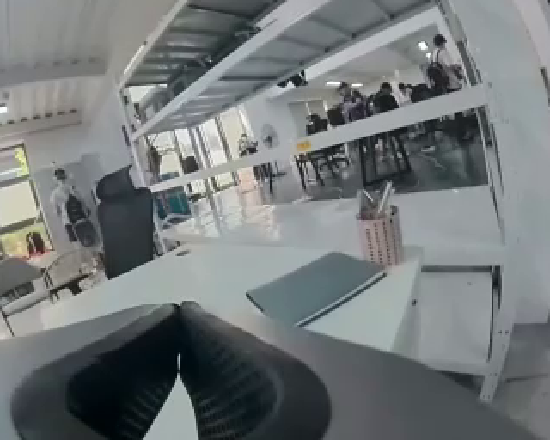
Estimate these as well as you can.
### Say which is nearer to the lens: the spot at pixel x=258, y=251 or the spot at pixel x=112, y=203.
The spot at pixel x=258, y=251.

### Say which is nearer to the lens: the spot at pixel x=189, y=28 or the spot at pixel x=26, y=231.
The spot at pixel x=189, y=28.

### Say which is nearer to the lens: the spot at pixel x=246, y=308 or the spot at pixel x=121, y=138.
The spot at pixel x=246, y=308.

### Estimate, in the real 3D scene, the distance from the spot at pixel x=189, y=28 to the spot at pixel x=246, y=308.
~1.58 meters.

